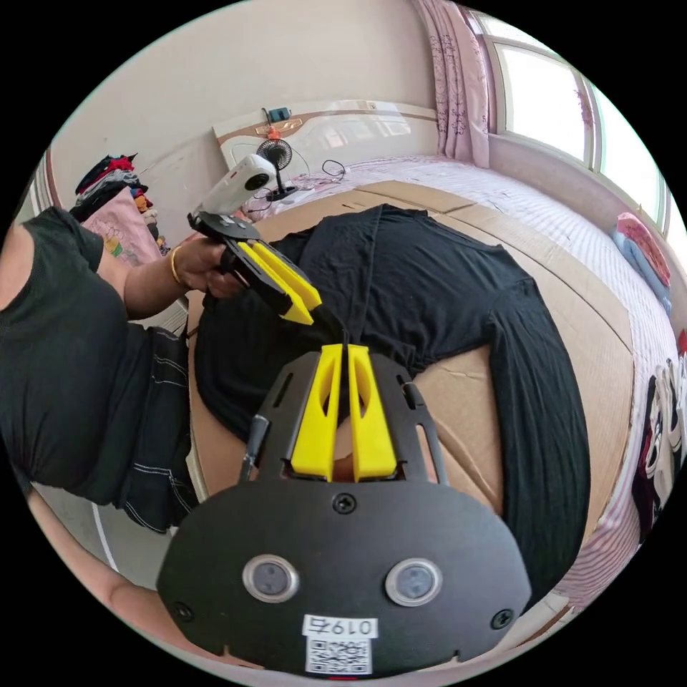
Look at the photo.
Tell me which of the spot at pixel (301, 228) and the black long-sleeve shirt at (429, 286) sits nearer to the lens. black long-sleeve shirt at (429, 286)
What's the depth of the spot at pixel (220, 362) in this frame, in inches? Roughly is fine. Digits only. 14
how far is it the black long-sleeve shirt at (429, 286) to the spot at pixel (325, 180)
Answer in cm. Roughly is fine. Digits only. 146
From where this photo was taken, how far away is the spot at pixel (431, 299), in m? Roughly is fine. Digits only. 0.36
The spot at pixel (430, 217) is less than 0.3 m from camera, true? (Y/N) N
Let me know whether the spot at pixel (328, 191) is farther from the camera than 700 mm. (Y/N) Y
